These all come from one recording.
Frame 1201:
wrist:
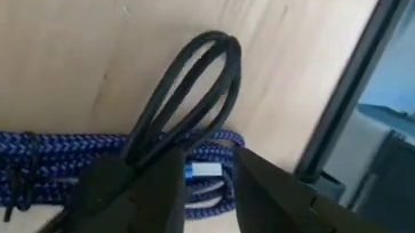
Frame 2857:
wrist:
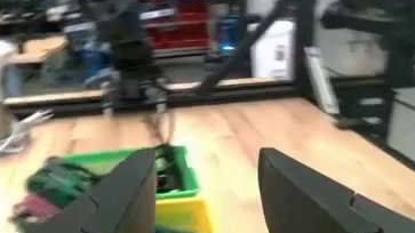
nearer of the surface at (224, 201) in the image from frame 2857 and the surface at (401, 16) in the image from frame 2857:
surface at (224, 201) in the image from frame 2857
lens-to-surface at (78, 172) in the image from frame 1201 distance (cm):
10.6
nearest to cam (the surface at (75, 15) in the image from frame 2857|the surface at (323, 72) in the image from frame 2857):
surface at (75, 15) in the image from frame 2857
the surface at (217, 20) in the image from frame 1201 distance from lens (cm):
11.8
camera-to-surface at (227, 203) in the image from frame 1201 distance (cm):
14.5
